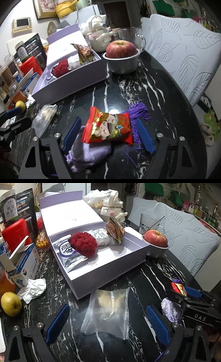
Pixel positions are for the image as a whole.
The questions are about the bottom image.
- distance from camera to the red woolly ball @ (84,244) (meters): 0.230
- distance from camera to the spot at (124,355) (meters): 0.115
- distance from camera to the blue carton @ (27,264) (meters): 0.171
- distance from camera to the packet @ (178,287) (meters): 0.166
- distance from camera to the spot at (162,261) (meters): 0.296
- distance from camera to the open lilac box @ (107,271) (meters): 0.190
